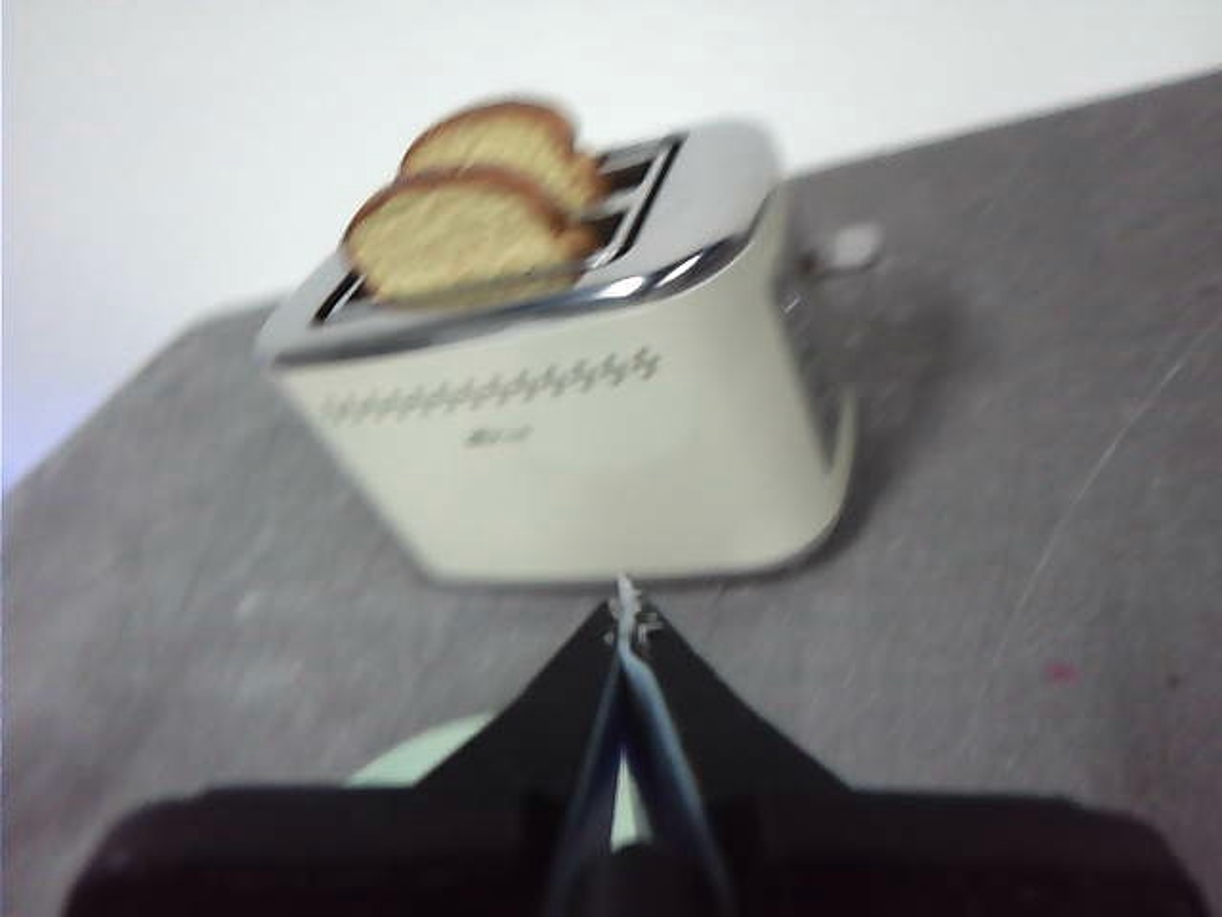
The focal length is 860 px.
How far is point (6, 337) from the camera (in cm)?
115.8
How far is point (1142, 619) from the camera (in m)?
0.34
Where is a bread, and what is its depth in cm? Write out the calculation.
Pixel: (524, 138)
Edges: (426, 130), (596, 166)
Span in the image = √((596 - 426)² + (166 - 130)²) = 174 px
Physical span ≈ 8.5 cm
Distance from the camera = focal length · physical span / span in the image = 860 · 8.5 / 174 = 42.0 cm
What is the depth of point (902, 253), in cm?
60.0
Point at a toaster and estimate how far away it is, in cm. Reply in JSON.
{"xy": [625, 419], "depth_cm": 35.3}
